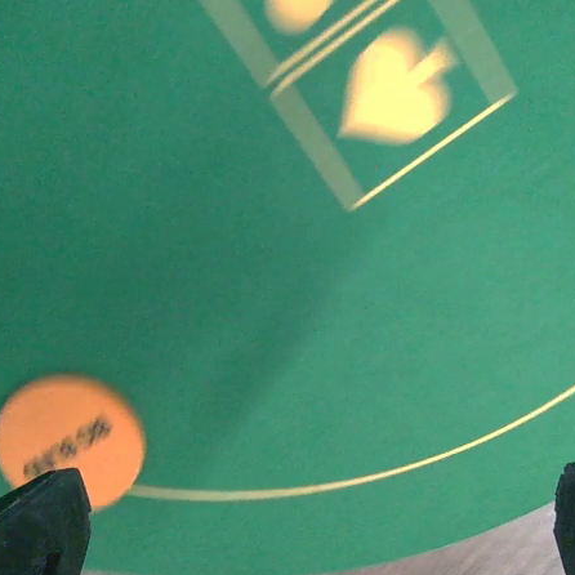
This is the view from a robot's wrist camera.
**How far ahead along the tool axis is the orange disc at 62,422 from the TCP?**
Approximately 6.5 cm.

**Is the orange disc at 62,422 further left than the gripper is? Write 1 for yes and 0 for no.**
1

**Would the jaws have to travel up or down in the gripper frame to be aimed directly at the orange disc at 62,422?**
Down.

